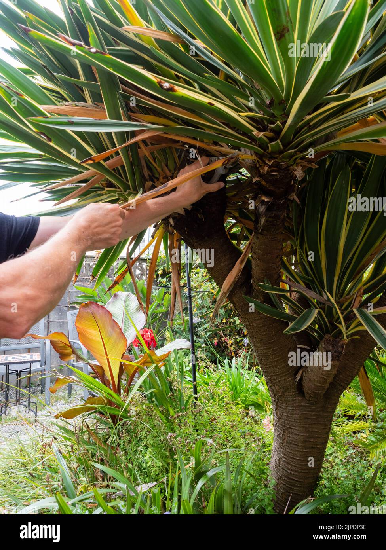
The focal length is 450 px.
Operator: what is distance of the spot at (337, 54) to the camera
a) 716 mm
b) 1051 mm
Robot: a
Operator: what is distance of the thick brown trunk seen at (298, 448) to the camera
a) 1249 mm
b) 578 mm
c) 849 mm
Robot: a
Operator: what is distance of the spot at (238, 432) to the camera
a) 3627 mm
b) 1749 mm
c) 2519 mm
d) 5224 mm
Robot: b
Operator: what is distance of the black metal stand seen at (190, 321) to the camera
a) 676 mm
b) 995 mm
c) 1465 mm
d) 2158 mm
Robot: d
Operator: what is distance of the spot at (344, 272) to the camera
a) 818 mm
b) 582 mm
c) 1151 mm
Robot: c
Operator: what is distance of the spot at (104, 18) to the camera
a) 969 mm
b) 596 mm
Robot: a
